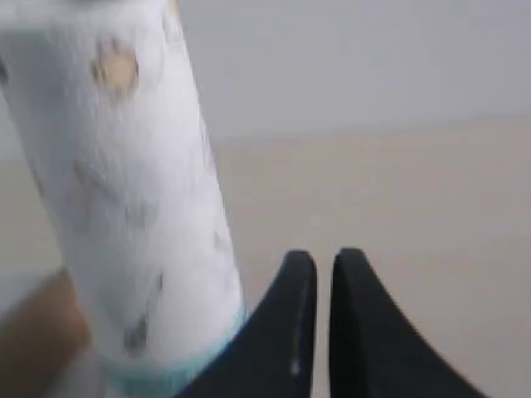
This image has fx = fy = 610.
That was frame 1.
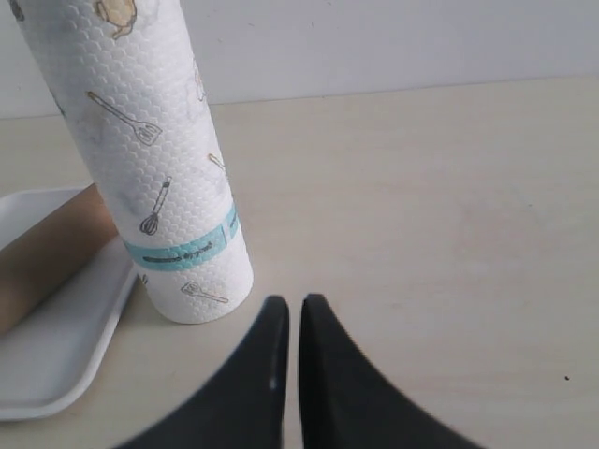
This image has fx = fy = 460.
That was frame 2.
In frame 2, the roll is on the left.
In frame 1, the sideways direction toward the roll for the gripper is left.
